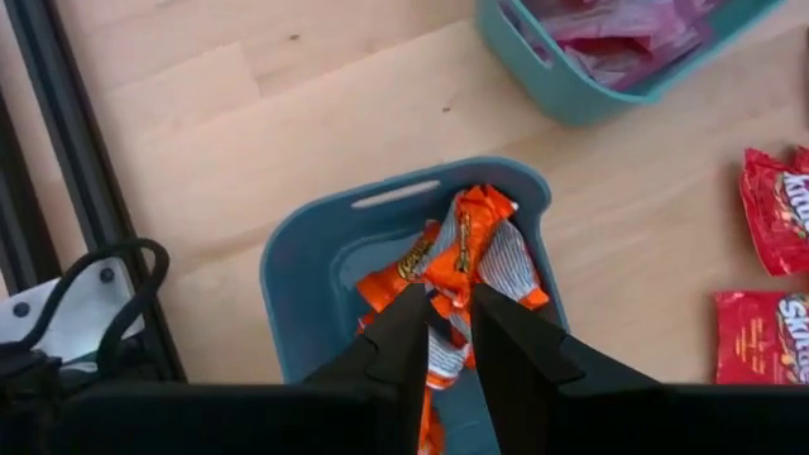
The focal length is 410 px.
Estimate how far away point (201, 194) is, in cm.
27.8
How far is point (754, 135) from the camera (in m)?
0.274
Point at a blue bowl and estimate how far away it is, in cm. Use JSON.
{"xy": [349, 233], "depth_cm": 25.5}
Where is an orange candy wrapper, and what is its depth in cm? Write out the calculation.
Position in the image: (484, 207)
Edge pixels: (443, 291), (494, 188)
Span in pixels = √((494 − 443)² + (291 − 188)²) = 115 px
True span ≈ 6.2 cm
Depth = focal length × true span / span in pixels = 410 × 6.2 / 115 = 22.1 cm
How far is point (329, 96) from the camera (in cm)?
28.2
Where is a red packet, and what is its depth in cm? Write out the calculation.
Position in the image: (774, 185)
Edge pixels: (774, 159), (774, 274)
Span in pixels = 274 − 159 = 115 px
True span ≈ 7.3 cm
Depth = focal length × true span / span in pixels = 410 × 7.3 / 115 = 26.0 cm
